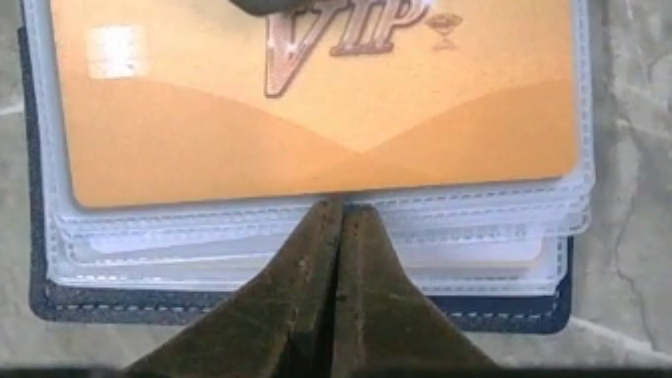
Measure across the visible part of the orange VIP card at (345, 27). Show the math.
Real span ≈ 8.5 cm
Edges: (57, 50), (572, 9)
Apparent span = √((572 − 57)² + (50 − 9)²) = 517 px
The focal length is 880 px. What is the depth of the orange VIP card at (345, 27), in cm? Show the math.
Distance = focal length × real span / apparent span = 880 × 8.5 / 517 = 14.5 cm
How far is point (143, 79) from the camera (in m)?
0.14
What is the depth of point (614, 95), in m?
0.16
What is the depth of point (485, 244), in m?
0.16
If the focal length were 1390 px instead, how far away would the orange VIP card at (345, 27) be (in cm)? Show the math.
Distance = focal length × real span / apparent span = 1390 × 8.5 / 517 = 22.9 cm
